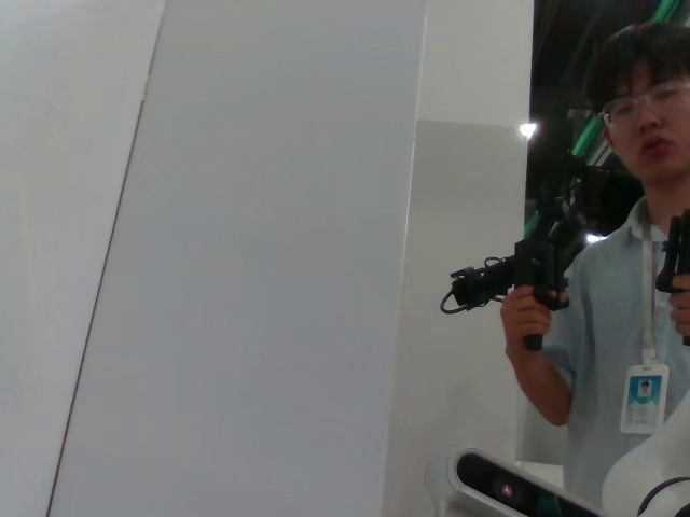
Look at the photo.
Operator: How far away from the viewer does point (x=580, y=28) sit?
(A) 7.84m (B) 1.25m (C) 2.31m (D) 4.25m
Robot: D
Operator: What's the distance from my viewpoint to point (x=569, y=179)?
(A) 2.25m (B) 6.88m (C) 3.93m (D) 1.28m
Robot: D
Operator: Which of these two is further from the camera: point (x=432, y=406), point (x=68, y=87)?
(A) point (x=432, y=406) (B) point (x=68, y=87)
Robot: A
Operator: What is the distance between the camera and point (x=666, y=182)?
(A) 0.46m (B) 0.98m (C) 2.09m (D) 4.45m
Robot: B
